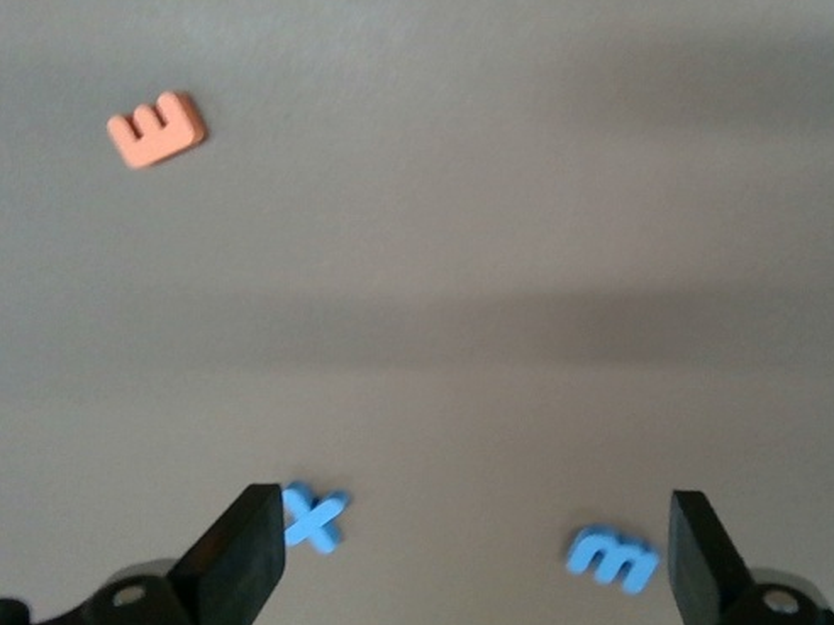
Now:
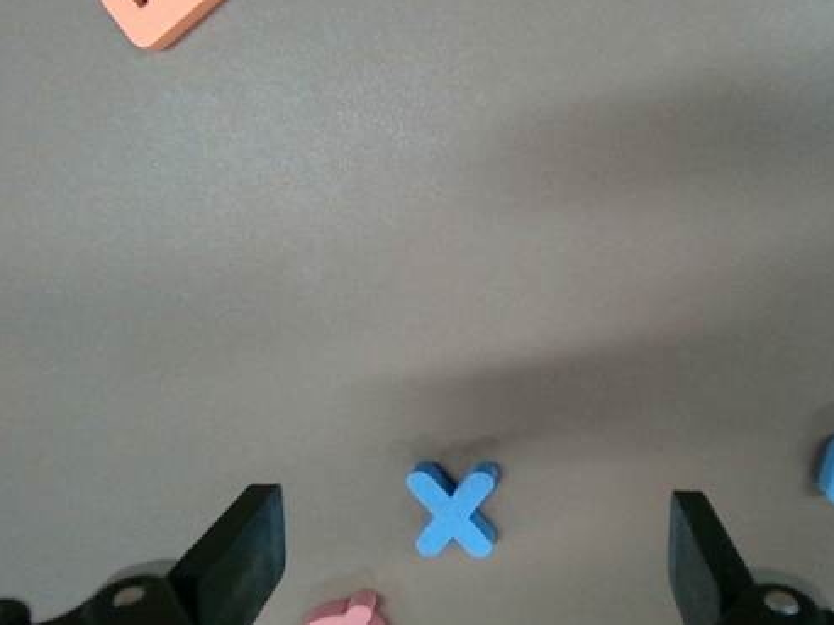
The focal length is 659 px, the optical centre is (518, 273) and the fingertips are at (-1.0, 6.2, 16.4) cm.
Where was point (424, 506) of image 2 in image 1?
[291, 513]
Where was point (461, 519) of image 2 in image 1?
[316, 526]
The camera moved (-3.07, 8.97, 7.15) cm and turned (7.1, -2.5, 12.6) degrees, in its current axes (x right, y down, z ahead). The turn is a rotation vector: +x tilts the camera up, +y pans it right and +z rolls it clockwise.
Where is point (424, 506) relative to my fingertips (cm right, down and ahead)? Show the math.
Match in image 1: (291, 513)
Lens distortion: small
Without the rotation = (291, 513) rotated by (-7.1, 2.5, -12.6) degrees = (379, 650)
Parallax in y = 650 - 506 = 144 px
Pixels from centre = 650 - 273 = 377 px
Depth = (focal length * move down - pixels from centre * move ahead) / parallax = (659 * 8.97 - 377 * 7.15) / 144 = (5911.23 - 2695.55) / 144 = 3215.68 / 144 = 22.3 cm
Right of the camera = (x - centre x) * depth / focal length = (424 - 518) * 22.3 / 659 = -3.2 cm
Down from the camera = (y - centre y) * depth / focal length = (506 - 273) * 22.3 / 659 = 7.9 cm
From the fingertips = (right, down, depth) - fingertips = (-3.2, 7.9, 22.3) - (-1.0, 6.2, 16.4) = (-2.2, 1.7, 5.9) cm
Between the fingers? no
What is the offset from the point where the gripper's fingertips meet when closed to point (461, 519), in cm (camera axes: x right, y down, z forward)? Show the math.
Match in image 1: (316, 526)
Lens distortion: small
Without the rotation = (316, 526) rotated by (-7.1, 2.5, -12.6) degrees = (407, 659)
Parallax in y = 659 - 519 = 140 px
Pixels from centre = 659 - 273 = 386 px
Depth = (focal length * move down - pixels from centre * move ahead) / parallax = (659 * 8.97 - 386 * 7.15) / 140 = (5911.23 - 2759.9) / 140 = 3151.33 / 140 = 22.5 cm
Right of the camera = (x - centre x) * depth / focal length = (461 - 518) * 22.5 / 659 = -1.9 cm
Down from the camera = (y - centre y) * depth / focal length = (519 - 273) * 22.5 / 659 = 8.4 cm
From the fingertips = (right, down, depth) - fingertips = (-1.9, 8.4, 22.5) - (-1.0, 6.2, 16.4) = (-0.9, 2.2, 6.1) cm
Between the fingers? no
